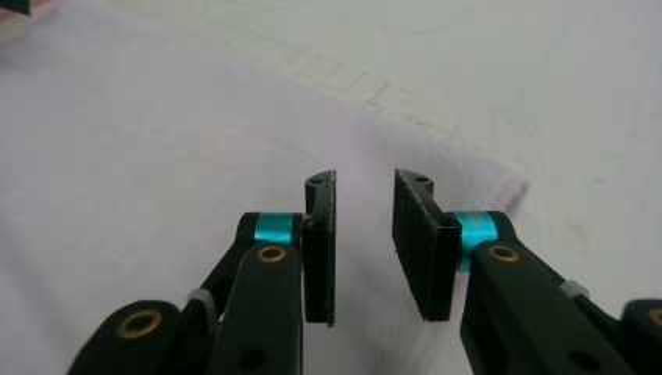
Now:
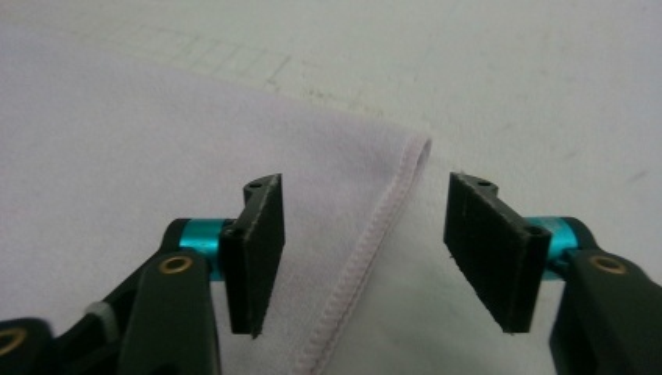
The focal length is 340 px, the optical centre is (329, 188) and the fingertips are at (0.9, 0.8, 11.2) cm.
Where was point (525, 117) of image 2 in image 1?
[616, 175]
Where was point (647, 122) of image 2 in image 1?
out of view
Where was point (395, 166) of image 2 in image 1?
[489, 196]
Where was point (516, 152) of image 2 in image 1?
[607, 206]
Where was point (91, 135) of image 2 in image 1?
[207, 128]
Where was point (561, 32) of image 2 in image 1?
[653, 98]
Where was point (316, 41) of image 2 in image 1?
[413, 71]
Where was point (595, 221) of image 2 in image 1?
out of view
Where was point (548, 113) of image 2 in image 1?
[639, 174]
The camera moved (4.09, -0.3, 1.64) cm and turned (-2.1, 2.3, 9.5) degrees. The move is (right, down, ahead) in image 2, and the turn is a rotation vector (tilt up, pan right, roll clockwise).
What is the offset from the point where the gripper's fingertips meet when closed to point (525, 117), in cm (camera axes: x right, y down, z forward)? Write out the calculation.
Same point in image 1: (616, 175)
Lens distortion: small
Without the rotation = (616, 175) rotated by (2.1, -2.3, -9.5) degrees = (588, 118)
Parallax in x = 588 − 525 = 63 px
Pixels from centre = 588 − 329 = 259 px
Depth = (focal length × move right − pixels from centre × move ahead) ÷ parallax = (340 × 4.09 − 259 × 1.64) ÷ 63 = (1390.6 − 424.76) ÷ 63 = 965.84 ÷ 63 = 15.3 cm
Right of the camera = (x − centre x) × depth ÷ focal length = (525 − 329) × 15.3 ÷ 340 = 8.8 cm
Down from the camera = (y − centre y) × depth ÷ focal length = (117 − 188) × 15.3 ÷ 340 = -3.2 cm
Offset = (right, down, depth) − fingertips = (8.8, -3.2, 15.3) − (0.9, 0.8, 11.2) = (7.9, -4.0, 4.1) cm
Between the fingers? no
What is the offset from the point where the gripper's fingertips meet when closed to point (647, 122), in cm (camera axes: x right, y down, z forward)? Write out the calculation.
Same point in image 1: out of view, so can't triangulate
Depth ≈ 14.0 cm
Right of the camera = (x − centre x) × depth ÷ focal length = (647 − 329) × 14.0 ÷ 340 = 13.1 cm
Down from the camera = (y − centre y) × depth ÷ focal length = (122 − 188) × 14.0 ÷ 340 = -2.7 cm
Offset = (right, down, depth) − fingertips = (13.1, -2.7, 14.0) − (0.9, 0.8, 11.2) = (12.2, -3.5, 2.8) cm
Between the fingers? no
